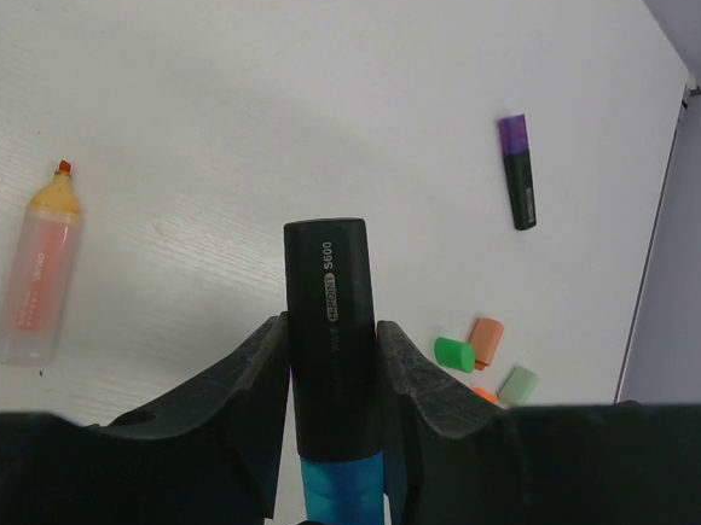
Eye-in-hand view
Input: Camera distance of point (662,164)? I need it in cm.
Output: 62.4 centimeters
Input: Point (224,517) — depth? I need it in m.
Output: 0.077 meters
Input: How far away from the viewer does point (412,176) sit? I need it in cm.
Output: 37.6 centimeters
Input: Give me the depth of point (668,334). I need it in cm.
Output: 61.7 centimeters
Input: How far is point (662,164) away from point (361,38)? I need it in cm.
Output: 49.4 centimeters
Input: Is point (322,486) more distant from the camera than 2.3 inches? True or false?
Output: True
